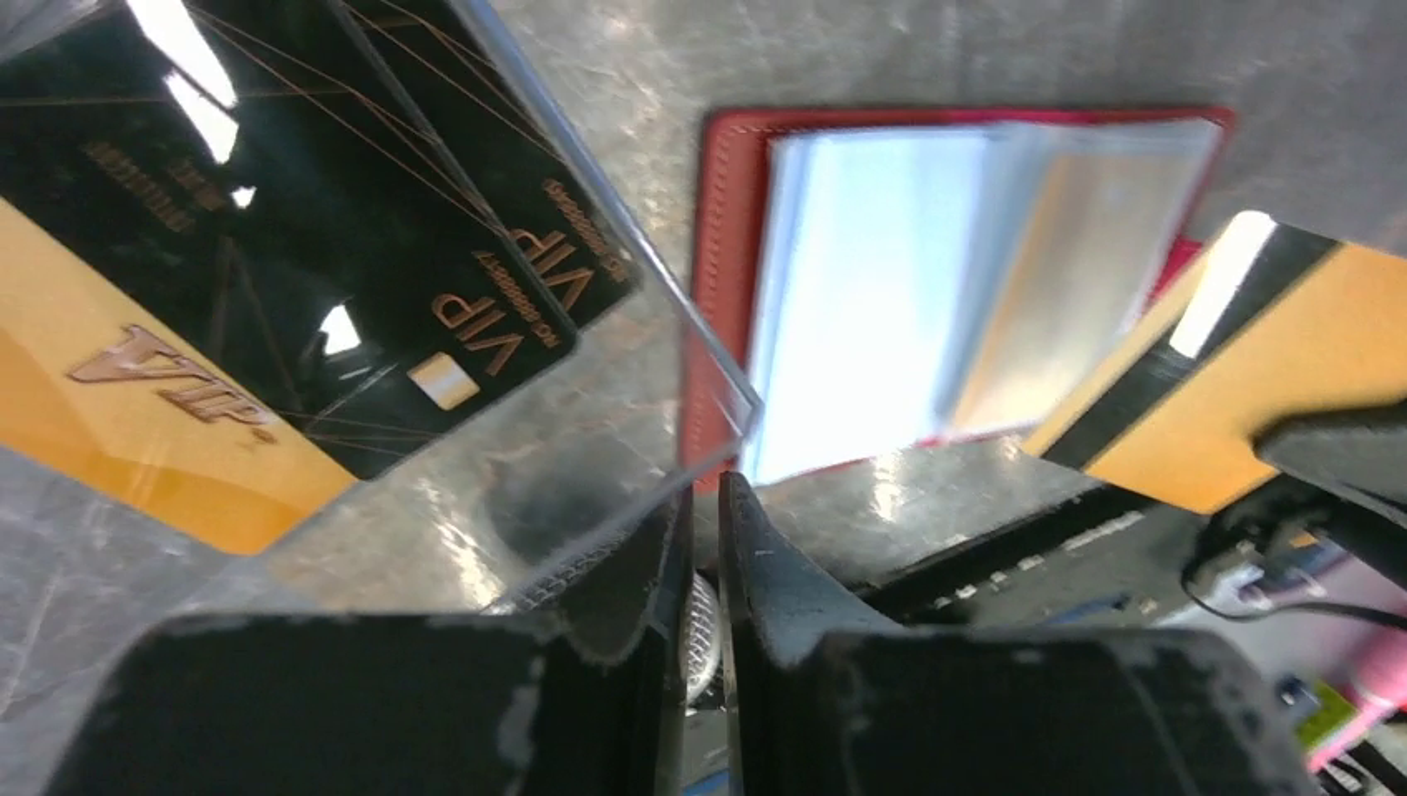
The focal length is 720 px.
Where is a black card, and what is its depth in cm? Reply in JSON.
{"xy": [218, 158], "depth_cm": 10.8}
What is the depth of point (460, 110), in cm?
12.0
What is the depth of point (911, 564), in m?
0.279
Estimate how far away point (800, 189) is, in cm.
15.4
